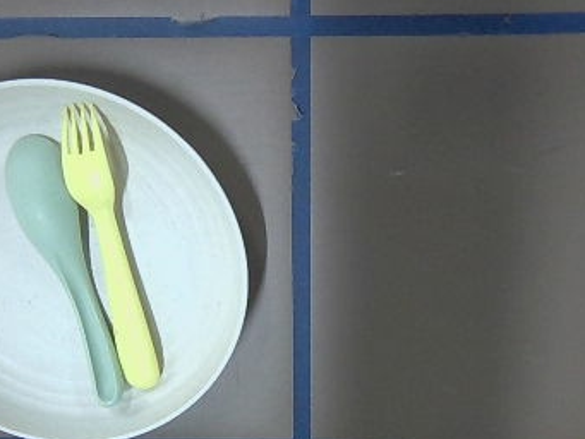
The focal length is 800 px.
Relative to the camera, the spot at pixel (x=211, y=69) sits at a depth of forty-one centimetres.
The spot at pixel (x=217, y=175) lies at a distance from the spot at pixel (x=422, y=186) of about eleven centimetres.
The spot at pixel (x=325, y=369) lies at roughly forty-five centimetres from the camera.
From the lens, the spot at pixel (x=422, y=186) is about forty-two centimetres away.
